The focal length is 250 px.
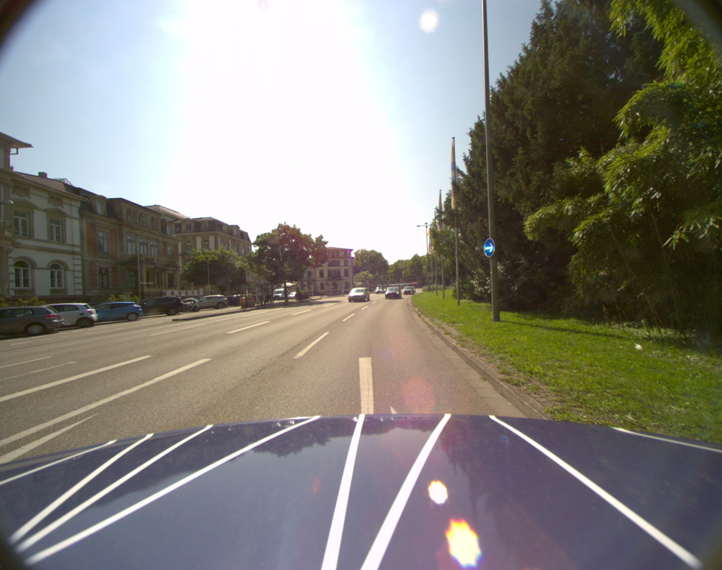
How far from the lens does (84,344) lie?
31.3 ft

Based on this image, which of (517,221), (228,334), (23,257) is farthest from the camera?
(23,257)

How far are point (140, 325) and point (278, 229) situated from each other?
19.3 metres

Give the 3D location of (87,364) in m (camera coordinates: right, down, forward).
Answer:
(-6.82, 1.90, 6.29)

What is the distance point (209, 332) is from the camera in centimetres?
1063

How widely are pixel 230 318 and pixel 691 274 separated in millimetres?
19180

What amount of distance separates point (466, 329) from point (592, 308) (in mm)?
3918

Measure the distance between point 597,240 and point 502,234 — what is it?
4054mm

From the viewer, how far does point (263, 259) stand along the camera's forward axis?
3317 centimetres

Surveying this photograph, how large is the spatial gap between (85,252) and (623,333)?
40.8 m

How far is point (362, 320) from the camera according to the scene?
1231 centimetres

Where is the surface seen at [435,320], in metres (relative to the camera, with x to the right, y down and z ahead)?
(3.01, 1.33, 10.41)

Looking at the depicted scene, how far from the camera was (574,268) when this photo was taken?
6.04 m

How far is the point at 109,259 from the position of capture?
1146 inches

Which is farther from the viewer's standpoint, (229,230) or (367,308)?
(229,230)

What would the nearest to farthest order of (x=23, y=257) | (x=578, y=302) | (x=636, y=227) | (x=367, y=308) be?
(x=636, y=227)
(x=578, y=302)
(x=367, y=308)
(x=23, y=257)

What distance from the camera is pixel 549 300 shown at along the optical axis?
35.1 ft

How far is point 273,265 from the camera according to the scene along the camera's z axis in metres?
30.8

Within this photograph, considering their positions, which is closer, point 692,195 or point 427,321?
point 692,195

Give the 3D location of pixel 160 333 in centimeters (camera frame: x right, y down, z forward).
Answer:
(-917, 205, 1150)

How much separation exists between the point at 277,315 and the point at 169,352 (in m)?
9.23

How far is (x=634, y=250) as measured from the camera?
15.8ft

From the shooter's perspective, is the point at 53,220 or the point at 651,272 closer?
the point at 651,272
